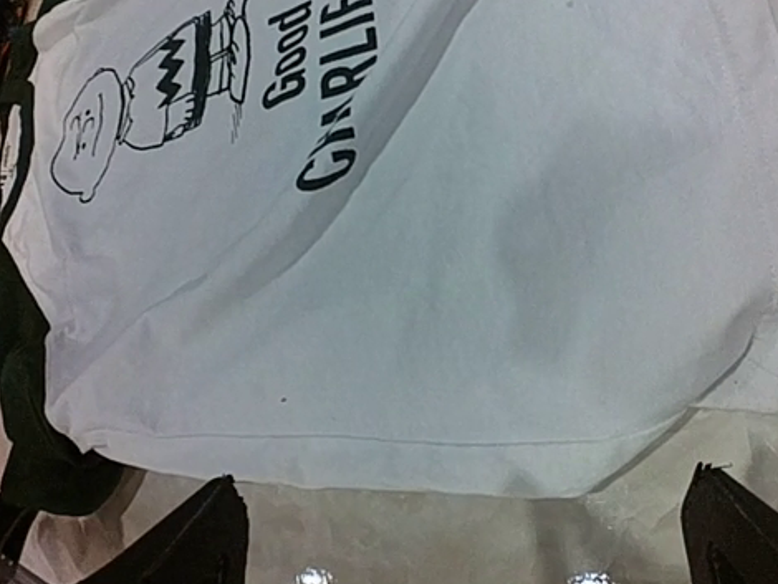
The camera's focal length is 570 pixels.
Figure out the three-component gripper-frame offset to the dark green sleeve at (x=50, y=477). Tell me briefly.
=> It's 25.9cm left, 17.0cm down and 11.4cm forward.
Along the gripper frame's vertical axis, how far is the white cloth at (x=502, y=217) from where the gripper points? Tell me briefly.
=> Just 0.1cm up.
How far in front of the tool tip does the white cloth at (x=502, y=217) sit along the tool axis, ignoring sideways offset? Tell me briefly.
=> I'd say 12.9cm.
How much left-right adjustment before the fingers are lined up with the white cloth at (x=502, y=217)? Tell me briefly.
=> It comes to 1.5cm right.
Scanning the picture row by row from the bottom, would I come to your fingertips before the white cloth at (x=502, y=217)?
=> Yes.
